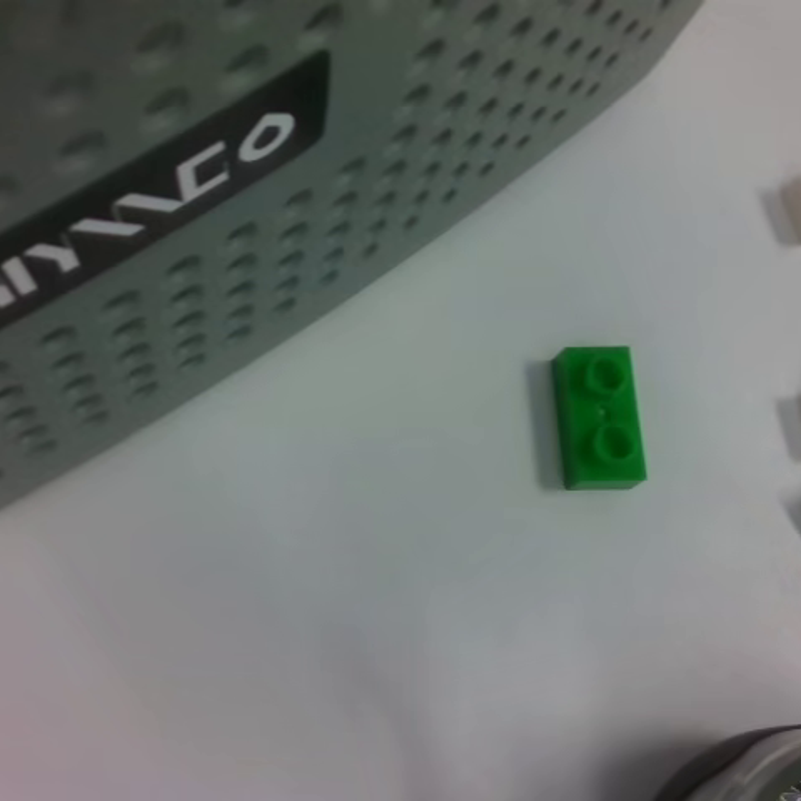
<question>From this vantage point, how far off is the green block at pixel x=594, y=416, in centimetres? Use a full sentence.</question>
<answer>In camera coordinates, the green block at pixel x=594, y=416 has a depth of 23.3 cm.</answer>
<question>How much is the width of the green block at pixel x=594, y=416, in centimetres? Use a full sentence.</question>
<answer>For the green block at pixel x=594, y=416, the width is 1.8 cm.</answer>
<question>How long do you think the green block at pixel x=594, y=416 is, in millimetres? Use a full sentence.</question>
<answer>The maximum extent of the green block at pixel x=594, y=416 is roughly 33 mm.</answer>
